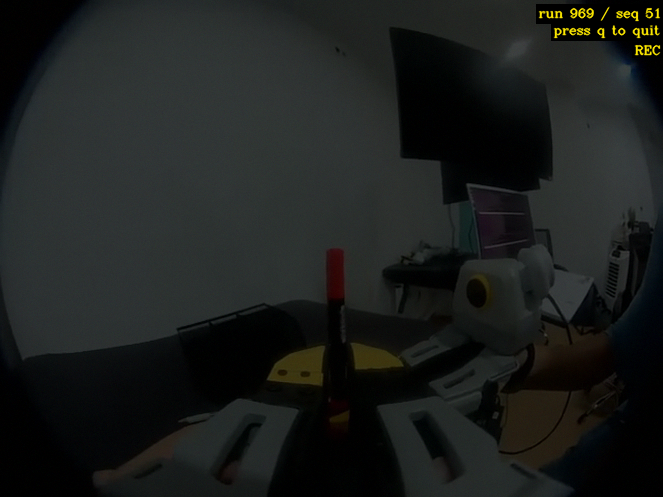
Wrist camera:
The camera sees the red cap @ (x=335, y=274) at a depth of 115 mm.
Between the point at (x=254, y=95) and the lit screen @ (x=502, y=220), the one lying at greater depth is the point at (x=254, y=95).
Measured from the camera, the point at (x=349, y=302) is 1099 mm away.
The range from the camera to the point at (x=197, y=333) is 327 mm.
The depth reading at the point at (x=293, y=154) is 836 mm.
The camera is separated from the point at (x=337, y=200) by 1032 mm.
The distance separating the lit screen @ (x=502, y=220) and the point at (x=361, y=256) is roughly 787 mm.
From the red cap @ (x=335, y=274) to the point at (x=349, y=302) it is 1021 mm.
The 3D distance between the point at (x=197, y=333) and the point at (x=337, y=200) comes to 848 mm.
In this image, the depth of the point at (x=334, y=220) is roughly 1013 mm.
